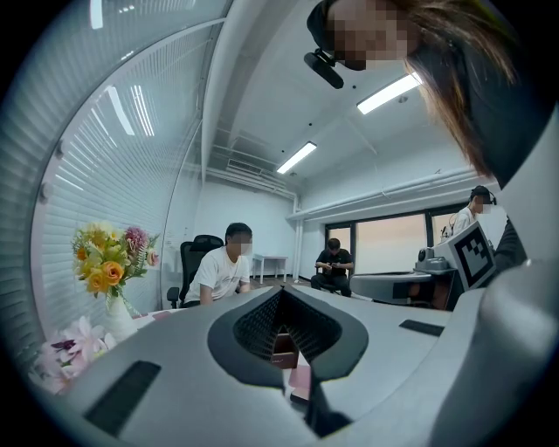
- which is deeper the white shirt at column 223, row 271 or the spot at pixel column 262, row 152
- The spot at pixel column 262, row 152.
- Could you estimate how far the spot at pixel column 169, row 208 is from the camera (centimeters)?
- About 99 cm.
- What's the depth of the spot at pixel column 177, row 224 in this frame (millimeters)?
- About 1359 mm.
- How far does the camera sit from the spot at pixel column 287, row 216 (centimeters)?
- About 425 cm.
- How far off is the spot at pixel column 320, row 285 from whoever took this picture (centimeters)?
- About 211 cm.
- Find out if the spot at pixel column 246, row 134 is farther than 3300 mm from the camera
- No.
